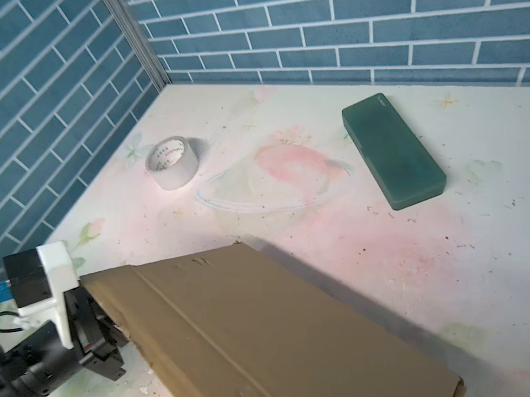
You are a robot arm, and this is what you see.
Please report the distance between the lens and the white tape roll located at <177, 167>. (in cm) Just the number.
59.1
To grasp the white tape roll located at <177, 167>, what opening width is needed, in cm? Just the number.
8.9
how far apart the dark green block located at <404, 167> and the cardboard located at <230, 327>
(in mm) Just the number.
330
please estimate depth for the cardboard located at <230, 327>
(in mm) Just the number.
261
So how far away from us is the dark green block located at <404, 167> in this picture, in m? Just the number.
0.435
